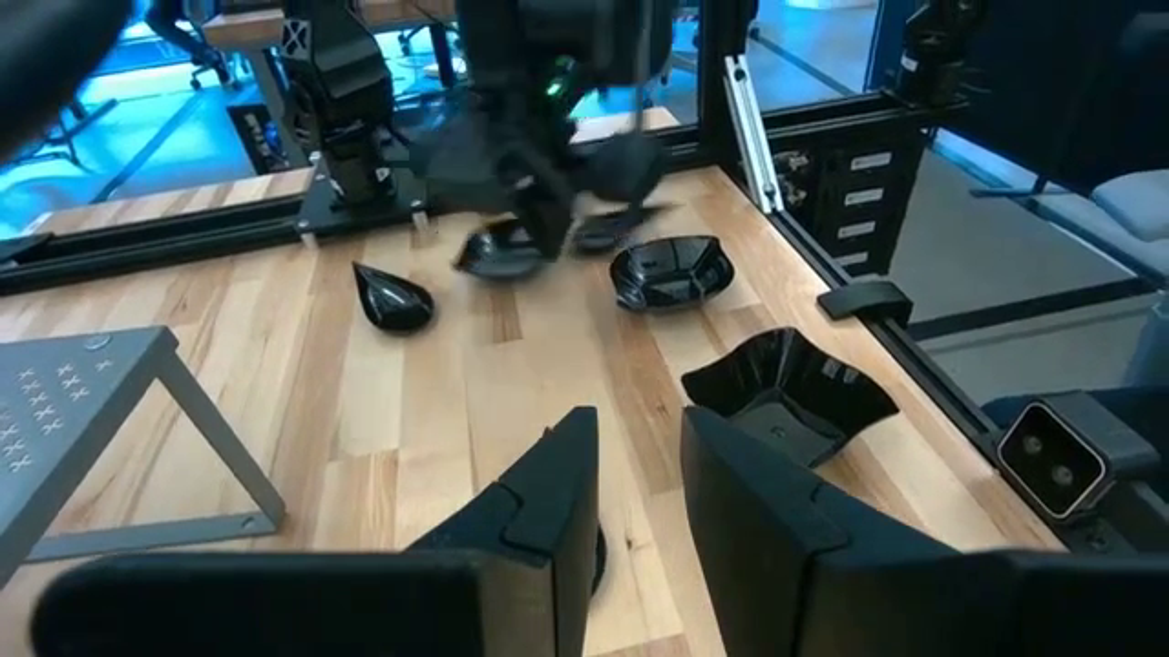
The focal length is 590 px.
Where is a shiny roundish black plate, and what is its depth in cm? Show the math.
Position in the image: (671, 272)
Endpoints: (613, 282), (732, 265)
Apparent span = √((732 − 613)² + (282 − 265)²) = 120 px
Physical span ≈ 8.9 cm
Depth = focal length × physical span / apparent span = 590 × 8.9 / 120 = 43.8 cm
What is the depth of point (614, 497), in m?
0.32
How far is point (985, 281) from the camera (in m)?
1.74
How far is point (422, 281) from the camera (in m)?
0.50
